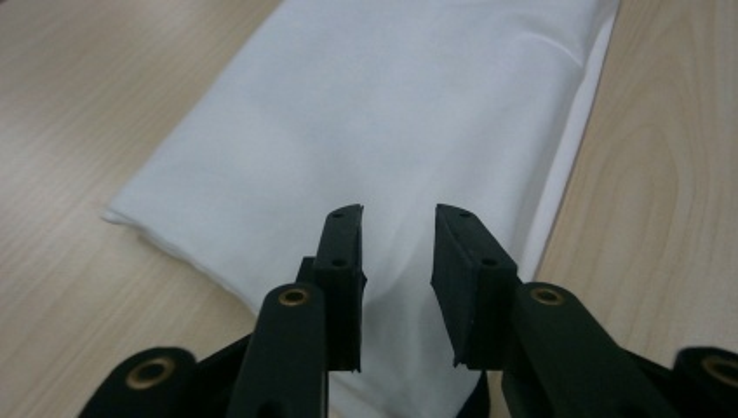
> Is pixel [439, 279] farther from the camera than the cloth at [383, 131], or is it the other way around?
The cloth at [383, 131] is the farther one.
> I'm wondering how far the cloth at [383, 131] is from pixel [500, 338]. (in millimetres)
The distance is about 116 millimetres.
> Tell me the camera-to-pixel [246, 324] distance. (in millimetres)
Maybe 138 millimetres.
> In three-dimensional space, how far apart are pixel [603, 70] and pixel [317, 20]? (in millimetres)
It comes to 153 millimetres.
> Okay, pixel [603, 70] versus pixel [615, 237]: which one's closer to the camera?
The nearer one is pixel [615, 237].
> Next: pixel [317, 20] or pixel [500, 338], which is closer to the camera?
The closer one is pixel [500, 338].
